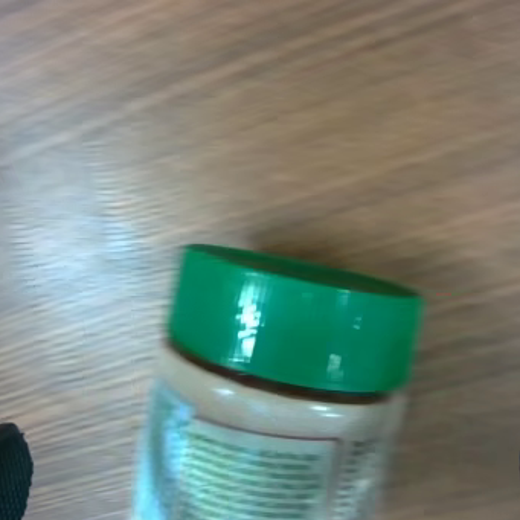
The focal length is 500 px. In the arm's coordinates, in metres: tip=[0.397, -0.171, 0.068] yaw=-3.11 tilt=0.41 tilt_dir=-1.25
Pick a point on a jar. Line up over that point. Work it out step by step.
Jar: at (282, 368)
Spot straight below the gripper: (284, 416)
Offset right in the image ~ -0.001 m
Offset up in the image ~ 0.010 m
Image right, in the arm's axes = (cos(yaw), sin(yaw)) = (cos(-3.11), sin(-3.11)) = (-1.000, -0.032)
Image up, in the arm's axes = (-sin(yaw), cos(yaw)) = (0.032, -1.000)
Move = offset right * image right + offset up * image up = -0.001 * (-1.000, -0.032) + 0.010 * (0.032, -1.000) = (0.001, -0.010) m
Target = tip + move = (0.397, -0.171) + (0.001, -0.010) = (0.398, -0.181) m
Length of the move = sqrt(0.001**2 + (-0.010)**2) = 0.010 m
Lined up before the move (within 0.02 m)? 0.010 < 0.02, so yes
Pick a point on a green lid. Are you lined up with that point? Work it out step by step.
Green lid: at (305, 325)
Spot straight below the gripper: (284, 416)
Offset right in the image ~ 0.005 m
Offset up in the image ~ 0.021 m
Image right, in the arm's axes = (cos(yaw), sin(yaw)) = (cos(-3.11), sin(-3.11)) = (-1.000, -0.032)
Image up, in the arm's axes = (-sin(yaw), cos(yaw)) = (0.032, -1.000)
Move = offset right * image right + offset up * image up = 0.005 * (-1.000, -0.032) + 0.021 * (0.032, -1.000) = (-0.004, -0.021) m
Target = tip + move = (0.397, -0.171) + (-0.004, -0.021) = (0.393, -0.192) m
Length of the move = sqrt((-0.004)**2 + (-0.021)**2) = 0.021 m
Lined up (within 0.02 m)? 0.021 >= 0.02, so no
